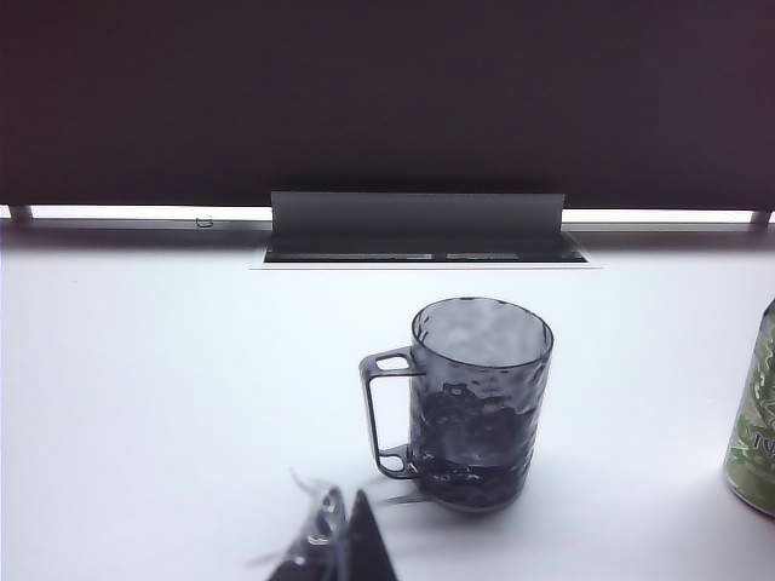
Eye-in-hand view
Question: Check the distance from my fingertips to the can. I need it in inches.
Answer: 12.0 in

